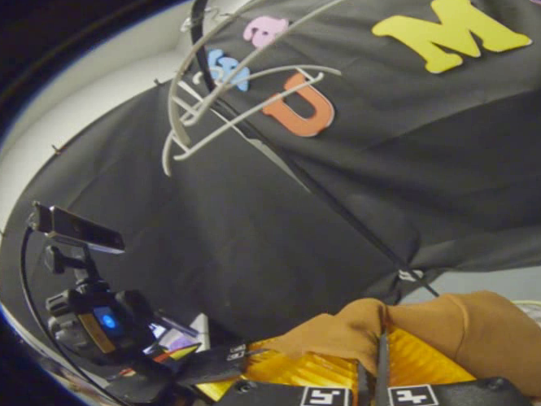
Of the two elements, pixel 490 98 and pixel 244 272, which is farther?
pixel 244 272

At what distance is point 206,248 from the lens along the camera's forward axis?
129.7 cm

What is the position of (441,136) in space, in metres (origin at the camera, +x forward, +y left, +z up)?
(0.585, -0.472, 0.261)

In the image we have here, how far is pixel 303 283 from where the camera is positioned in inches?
48.15

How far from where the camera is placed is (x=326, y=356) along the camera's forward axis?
0.091 meters

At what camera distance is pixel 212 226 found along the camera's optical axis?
124.4 centimetres

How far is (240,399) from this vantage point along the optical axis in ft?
0.187

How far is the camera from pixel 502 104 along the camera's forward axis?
0.395m

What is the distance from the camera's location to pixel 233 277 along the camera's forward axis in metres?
1.242

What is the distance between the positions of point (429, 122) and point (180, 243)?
1282 millimetres

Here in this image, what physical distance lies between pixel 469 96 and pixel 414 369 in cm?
74.9

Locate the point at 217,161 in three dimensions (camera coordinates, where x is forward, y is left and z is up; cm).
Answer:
(104.2, 24.8, 21.1)

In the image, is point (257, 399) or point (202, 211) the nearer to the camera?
point (257, 399)

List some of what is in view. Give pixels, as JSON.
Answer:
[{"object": "brown garment", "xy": [488, 334]}, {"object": "rack overhead", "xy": [211, 102]}]

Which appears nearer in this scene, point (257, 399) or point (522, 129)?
point (257, 399)

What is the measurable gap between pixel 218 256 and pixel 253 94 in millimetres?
905

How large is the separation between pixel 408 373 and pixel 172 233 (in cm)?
137.5

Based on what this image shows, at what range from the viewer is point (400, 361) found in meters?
0.073
